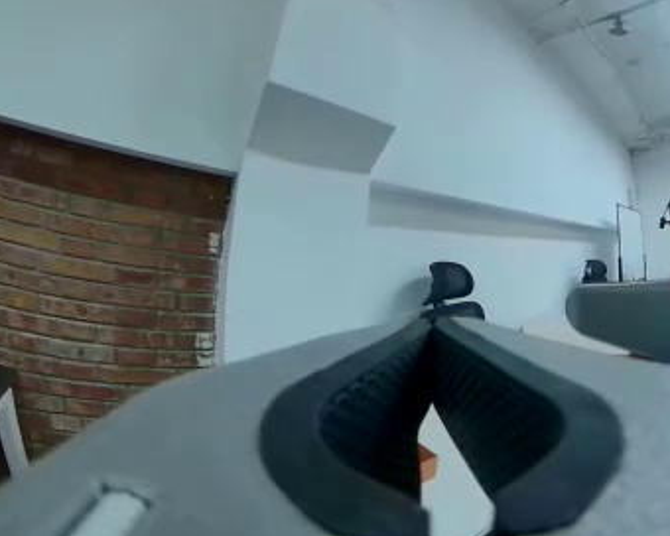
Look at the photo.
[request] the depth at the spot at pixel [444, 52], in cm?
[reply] I'd estimate 111.0 cm.
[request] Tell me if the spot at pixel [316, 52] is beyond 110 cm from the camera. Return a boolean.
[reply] False
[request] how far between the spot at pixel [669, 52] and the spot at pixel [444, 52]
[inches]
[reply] It comes to 96.1 in.
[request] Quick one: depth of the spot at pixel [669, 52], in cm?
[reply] The camera is 101.9 cm from the spot at pixel [669, 52].
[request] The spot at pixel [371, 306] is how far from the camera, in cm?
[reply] 125.9 cm, roughly.
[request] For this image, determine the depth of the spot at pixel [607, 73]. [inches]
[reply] 62.3 in from the camera.
